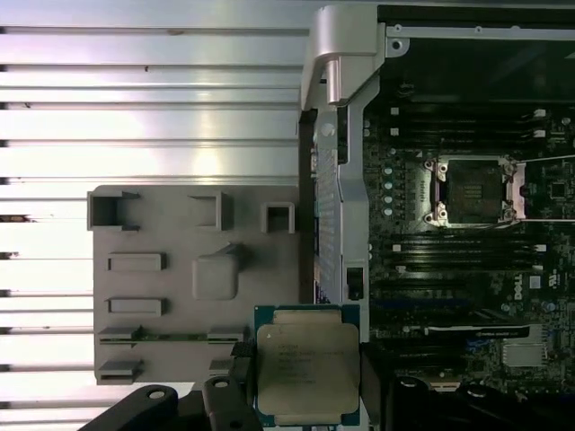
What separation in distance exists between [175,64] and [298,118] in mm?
144

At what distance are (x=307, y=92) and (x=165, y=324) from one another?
0.891 feet

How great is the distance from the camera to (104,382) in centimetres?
34.9

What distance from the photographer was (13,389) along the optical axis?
1.233ft

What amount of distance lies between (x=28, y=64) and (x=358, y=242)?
1.301 ft

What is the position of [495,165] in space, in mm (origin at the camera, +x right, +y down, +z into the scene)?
(216, -56, 366)

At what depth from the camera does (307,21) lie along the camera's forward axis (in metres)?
0.378

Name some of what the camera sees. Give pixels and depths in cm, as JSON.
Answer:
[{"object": "cpu", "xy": [308, 373], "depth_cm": 14.4}]

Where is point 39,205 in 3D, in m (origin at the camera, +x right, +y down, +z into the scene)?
(-0.263, -0.016, 0.374)

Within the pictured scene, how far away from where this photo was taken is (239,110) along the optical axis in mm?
378

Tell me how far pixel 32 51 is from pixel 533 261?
1.867 ft

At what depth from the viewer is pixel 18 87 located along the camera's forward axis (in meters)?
0.372

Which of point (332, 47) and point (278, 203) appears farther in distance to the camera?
point (278, 203)

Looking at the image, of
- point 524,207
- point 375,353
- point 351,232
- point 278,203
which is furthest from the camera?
point 524,207

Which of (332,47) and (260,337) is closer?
(260,337)

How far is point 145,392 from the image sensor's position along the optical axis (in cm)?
9.8

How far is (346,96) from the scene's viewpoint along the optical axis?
216 mm

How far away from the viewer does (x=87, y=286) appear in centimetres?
37.6
